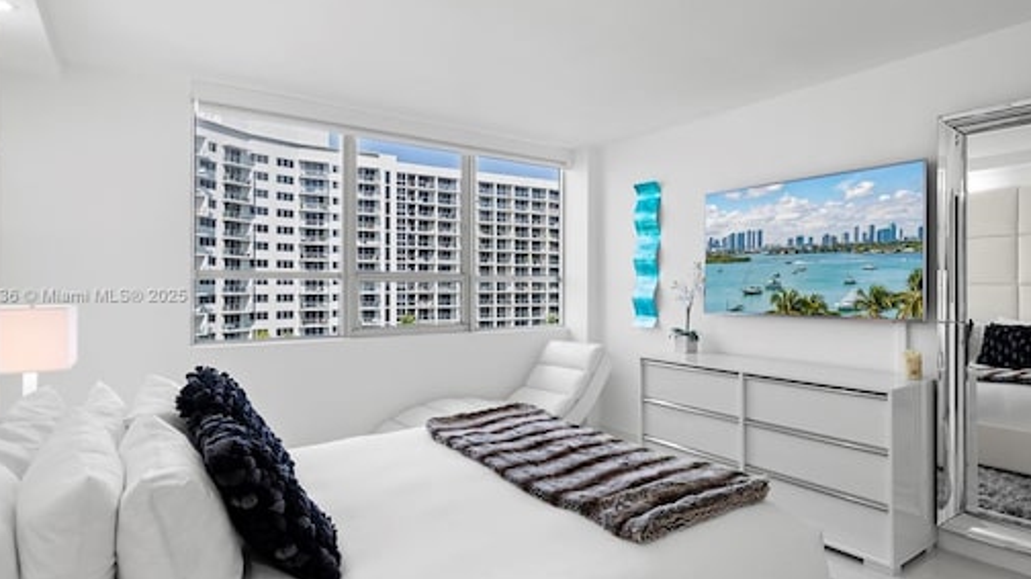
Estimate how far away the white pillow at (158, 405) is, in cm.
194.5
